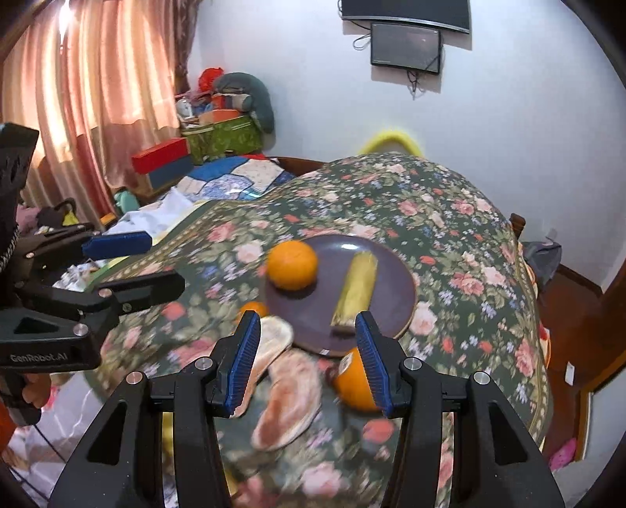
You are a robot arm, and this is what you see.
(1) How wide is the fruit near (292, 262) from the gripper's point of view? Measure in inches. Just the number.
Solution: 2.4
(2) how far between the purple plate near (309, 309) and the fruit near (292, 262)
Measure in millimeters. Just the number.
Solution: 61
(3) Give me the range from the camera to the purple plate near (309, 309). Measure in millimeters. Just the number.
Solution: 289
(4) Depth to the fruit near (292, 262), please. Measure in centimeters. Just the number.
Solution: 28.4
